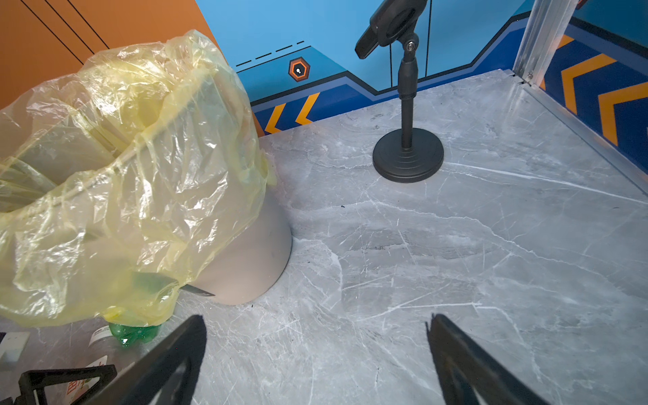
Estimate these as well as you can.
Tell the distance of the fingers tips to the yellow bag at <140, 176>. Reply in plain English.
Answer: Distance from the fingertips to the yellow bag at <140, 176>: 12.9 cm.
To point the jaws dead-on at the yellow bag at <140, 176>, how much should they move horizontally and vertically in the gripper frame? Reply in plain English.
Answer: Move 10.4 cm left and 3.6 cm up.
